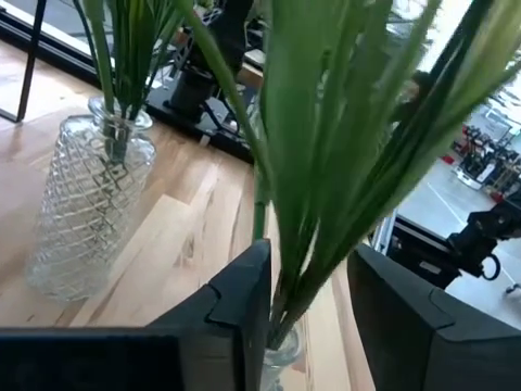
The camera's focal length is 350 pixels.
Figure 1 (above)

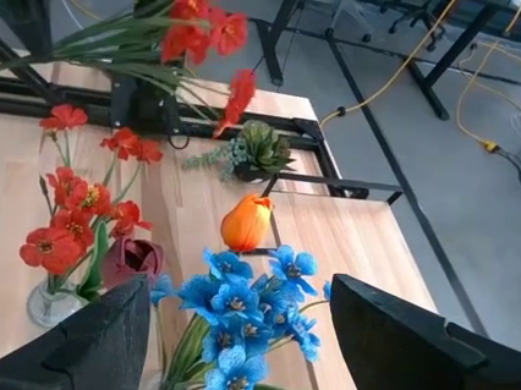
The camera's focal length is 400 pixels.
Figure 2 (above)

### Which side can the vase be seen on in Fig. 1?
Left.

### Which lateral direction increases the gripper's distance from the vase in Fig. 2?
Right.

